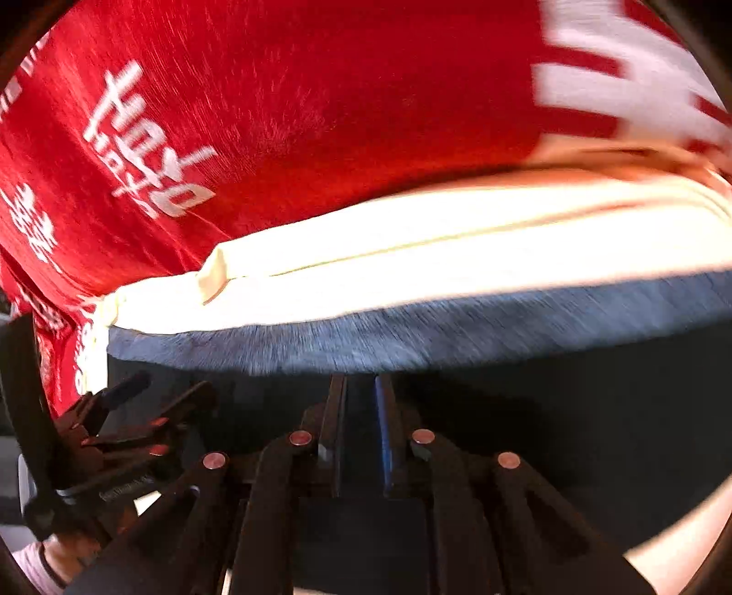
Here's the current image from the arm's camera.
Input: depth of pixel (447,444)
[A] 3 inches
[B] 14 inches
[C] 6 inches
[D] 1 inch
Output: [A] 3 inches
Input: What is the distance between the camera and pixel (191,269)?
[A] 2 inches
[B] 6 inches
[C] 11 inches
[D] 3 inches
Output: [C] 11 inches
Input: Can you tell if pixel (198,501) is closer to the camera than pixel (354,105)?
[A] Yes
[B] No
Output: [A] Yes
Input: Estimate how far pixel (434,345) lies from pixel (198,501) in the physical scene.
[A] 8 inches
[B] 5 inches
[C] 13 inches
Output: [B] 5 inches
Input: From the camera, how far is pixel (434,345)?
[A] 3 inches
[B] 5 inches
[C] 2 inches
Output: [B] 5 inches
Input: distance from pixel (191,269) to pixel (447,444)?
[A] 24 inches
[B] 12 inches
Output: [B] 12 inches
